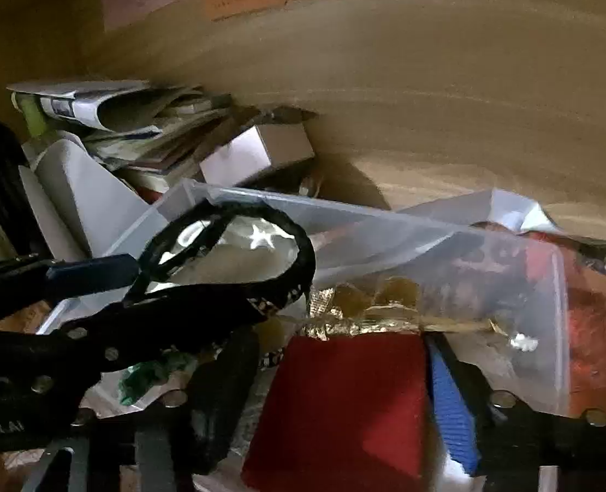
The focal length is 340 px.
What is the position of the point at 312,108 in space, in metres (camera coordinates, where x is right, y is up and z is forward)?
(0.006, 0.121, 0.278)

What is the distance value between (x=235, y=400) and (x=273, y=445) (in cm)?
2.2

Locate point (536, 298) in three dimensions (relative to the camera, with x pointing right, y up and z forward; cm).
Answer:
(12.3, -2.8, 14.6)

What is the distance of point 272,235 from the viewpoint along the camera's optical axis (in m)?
0.18

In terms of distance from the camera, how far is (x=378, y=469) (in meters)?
0.08

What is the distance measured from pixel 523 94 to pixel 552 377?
0.19 meters

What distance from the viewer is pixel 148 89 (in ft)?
0.87

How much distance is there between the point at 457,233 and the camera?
0.16 meters

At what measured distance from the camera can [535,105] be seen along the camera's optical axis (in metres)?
0.18

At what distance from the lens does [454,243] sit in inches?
6.77

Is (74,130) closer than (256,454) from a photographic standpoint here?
No

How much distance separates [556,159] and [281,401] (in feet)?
0.82

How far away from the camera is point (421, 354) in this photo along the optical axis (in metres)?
0.10

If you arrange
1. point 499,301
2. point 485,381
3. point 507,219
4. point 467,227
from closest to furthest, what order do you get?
point 485,381 < point 467,227 < point 499,301 < point 507,219

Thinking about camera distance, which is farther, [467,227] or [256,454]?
[467,227]

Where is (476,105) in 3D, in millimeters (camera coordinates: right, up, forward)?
(125, 105, 208)

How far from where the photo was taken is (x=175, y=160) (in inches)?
10.22

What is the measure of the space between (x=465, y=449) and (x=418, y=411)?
27 mm

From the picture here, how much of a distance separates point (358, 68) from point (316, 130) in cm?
7.2

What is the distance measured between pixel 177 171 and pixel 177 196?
0.137 ft

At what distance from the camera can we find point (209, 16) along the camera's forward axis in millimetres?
256

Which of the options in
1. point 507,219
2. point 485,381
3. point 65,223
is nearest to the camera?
point 485,381

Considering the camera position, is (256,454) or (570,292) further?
(570,292)
